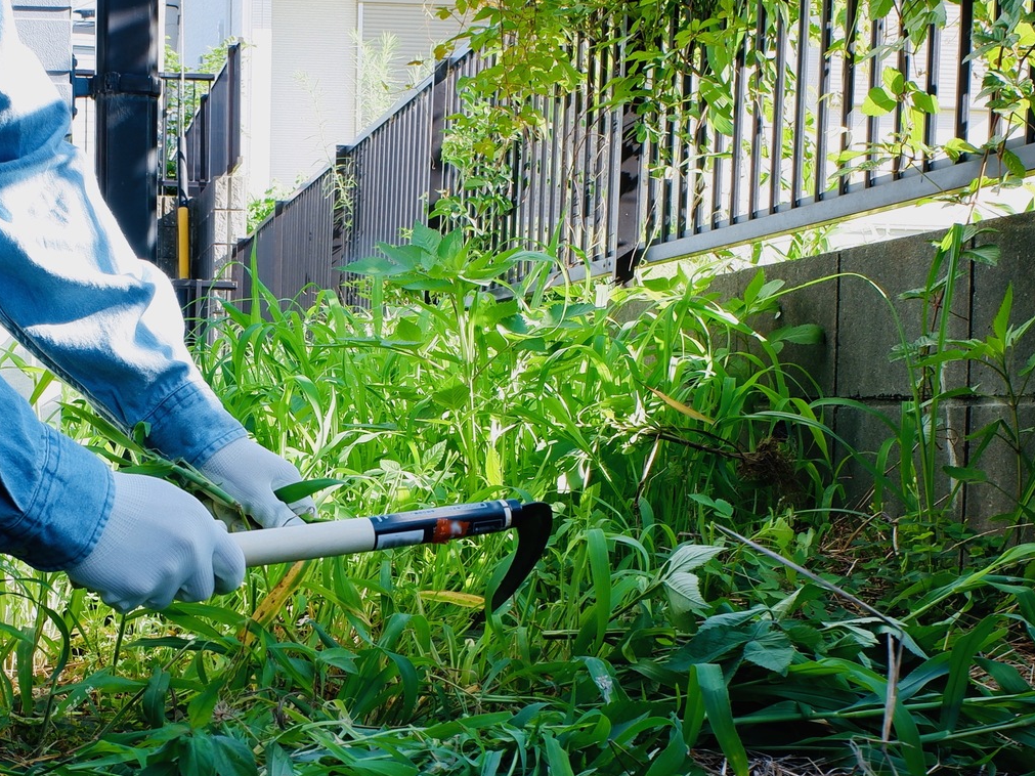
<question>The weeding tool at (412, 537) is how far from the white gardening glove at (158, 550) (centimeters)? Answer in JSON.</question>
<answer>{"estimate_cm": 29}</answer>
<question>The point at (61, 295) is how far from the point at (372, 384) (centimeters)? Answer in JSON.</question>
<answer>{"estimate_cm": 63}</answer>
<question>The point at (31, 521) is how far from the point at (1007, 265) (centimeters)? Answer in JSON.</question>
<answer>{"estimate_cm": 109}</answer>
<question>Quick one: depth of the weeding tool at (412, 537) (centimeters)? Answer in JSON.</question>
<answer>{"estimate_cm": 162}</answer>
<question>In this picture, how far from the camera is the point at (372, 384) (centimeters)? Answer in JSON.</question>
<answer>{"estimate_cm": 226}</answer>
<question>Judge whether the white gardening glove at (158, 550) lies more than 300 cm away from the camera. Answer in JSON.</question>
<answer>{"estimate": false}</answer>
